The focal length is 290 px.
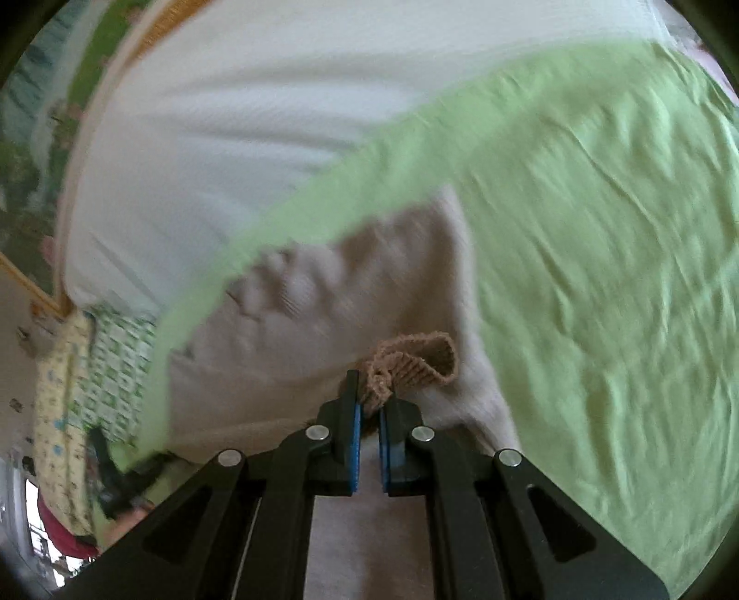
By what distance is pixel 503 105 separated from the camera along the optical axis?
241 millimetres

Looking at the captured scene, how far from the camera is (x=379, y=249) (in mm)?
238

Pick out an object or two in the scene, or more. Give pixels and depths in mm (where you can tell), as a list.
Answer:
- sweater (369, 286)
- white cover (240, 120): 249 mm

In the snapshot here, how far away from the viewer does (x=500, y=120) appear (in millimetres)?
242

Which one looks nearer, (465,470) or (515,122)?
(465,470)

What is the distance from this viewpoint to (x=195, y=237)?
1.243ft

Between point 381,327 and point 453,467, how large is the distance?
0.486ft

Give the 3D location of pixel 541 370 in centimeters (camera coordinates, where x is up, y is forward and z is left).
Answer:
(-3.8, 15.1, -10.8)

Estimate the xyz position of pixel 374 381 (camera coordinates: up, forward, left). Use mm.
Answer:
(-27, 106, -2)

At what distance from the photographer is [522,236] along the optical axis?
18.8 cm

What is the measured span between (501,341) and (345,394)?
12.0 cm

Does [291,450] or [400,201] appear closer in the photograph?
[291,450]

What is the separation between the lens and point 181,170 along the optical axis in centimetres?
28.7

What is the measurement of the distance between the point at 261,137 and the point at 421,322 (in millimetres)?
276

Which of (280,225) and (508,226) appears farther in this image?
(280,225)

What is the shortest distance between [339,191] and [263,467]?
32.5 cm

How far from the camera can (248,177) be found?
1.020 ft

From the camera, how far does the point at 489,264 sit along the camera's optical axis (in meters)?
0.197
